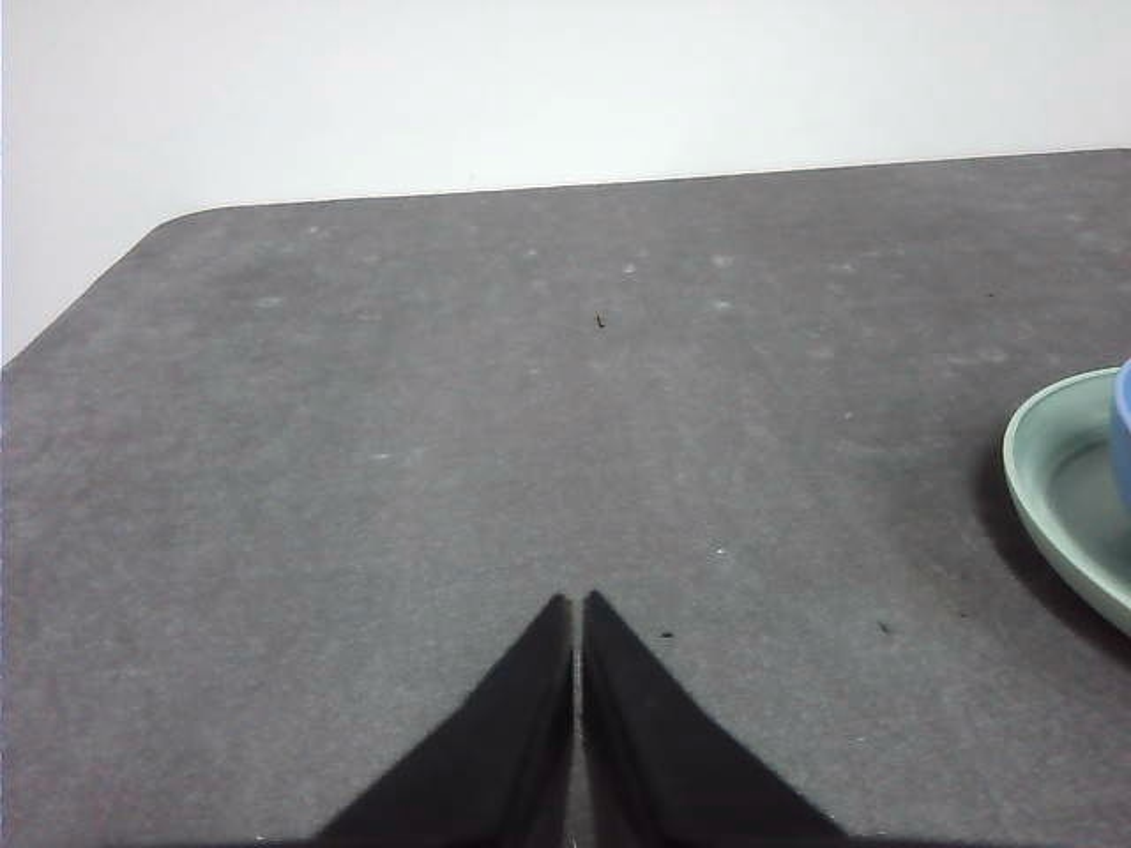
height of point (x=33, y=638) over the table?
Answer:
0.0 inches
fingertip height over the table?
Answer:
4.6 inches
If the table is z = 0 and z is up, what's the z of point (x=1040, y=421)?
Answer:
1.0 inches
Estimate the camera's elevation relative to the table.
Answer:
8.2 inches
